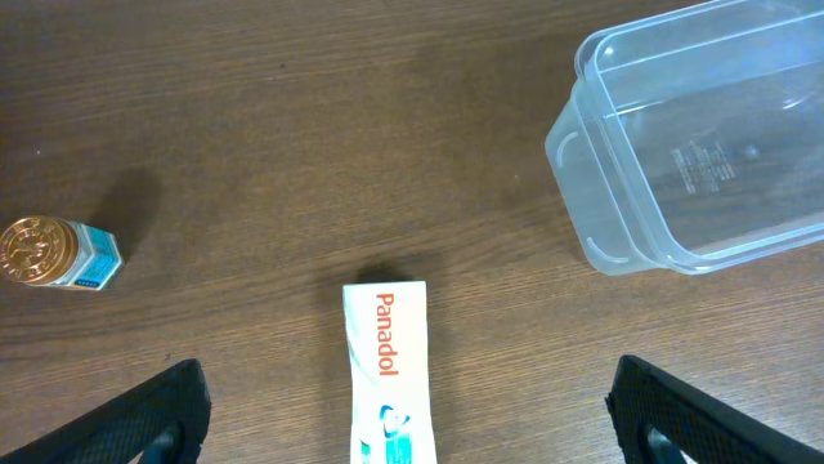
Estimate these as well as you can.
Query: fingertips to the gold lid seen at [52, 251] under 20 inches?
(a) No (b) Yes
Result: b
Query: What distance is the white Panadol box seen at [386, 374] from the robot's fingertips?
(a) 5.9 inches (b) 12.9 inches (c) 8.7 inches (d) 3.9 inches
Result: a
